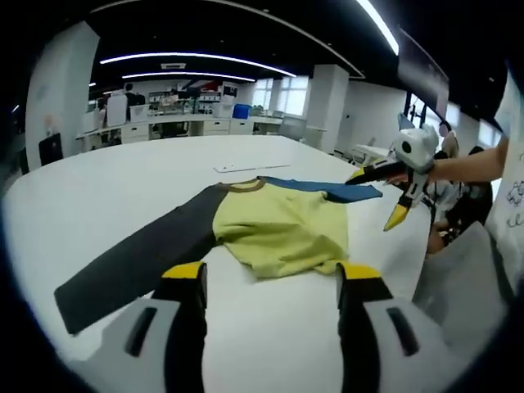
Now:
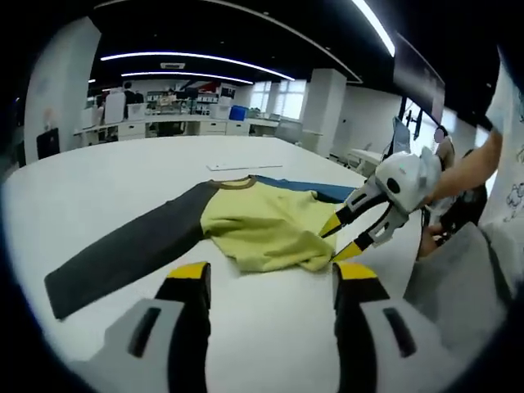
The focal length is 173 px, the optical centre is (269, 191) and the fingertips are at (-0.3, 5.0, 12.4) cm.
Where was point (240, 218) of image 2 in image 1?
[253, 224]
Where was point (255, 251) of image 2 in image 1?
[270, 258]
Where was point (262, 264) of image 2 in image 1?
[277, 270]
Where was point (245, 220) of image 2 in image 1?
[258, 225]
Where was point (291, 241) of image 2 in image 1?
[306, 245]
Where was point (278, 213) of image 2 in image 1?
[290, 216]
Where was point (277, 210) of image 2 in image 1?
[289, 212]
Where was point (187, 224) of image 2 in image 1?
[199, 231]
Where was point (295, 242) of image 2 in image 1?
[310, 246]
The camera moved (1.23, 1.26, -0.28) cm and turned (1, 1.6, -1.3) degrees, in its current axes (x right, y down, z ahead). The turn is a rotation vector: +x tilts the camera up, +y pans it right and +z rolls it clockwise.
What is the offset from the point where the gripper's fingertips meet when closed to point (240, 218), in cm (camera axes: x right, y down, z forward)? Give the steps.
In image 1: (253, 224)
Lens distortion: small
With the camera's turn undone = (253, 224) rotated by (-1, -1.6, 1.3) degrees = (247, 227)
Parallax in y = 227 - 218 = 9 px, too small to triangulate
Depth by eye ≈ 27.7 cm
Right of the camera ≈ -4.8 cm
Down from the camera ≈ 4.4 cm
Offset = (right, down, depth) - fingertips = (-4.8, 4.4, 27.7) - (-0.3, 5.0, 12.4) = (-4.5, -0.6, 15.3) cm
Between the fingers? no
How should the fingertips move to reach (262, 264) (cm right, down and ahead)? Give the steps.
In image 1: (277, 270)
Lens distortion: small
With the camera's turn undone = (277, 270) rotated by (-1, -1.6, 1.3) degrees = (270, 274)
Parallax in y = 274 - 264 = 10 px
Pixels from centre = 274 - 191 = 83 px
Depth = (focal length * move down - pixels from centre * move ahead) / parallax = (173 * 1.26 - 83 * (-0.28)) / 10 = (217.98 - (-23.24)) / 10 = 241.22 / 10 = 24.1 cm
Right of the camera ≈ -1.1 cm
Down from the camera ≈ 10.9 cm
Offset = (right, down, depth) - fingertips = (-1.1, 10.9, 24.1) - (-0.3, 5.0, 12.4) = (-0.8, 5.9, 11.7) cm
Between the fingers? no
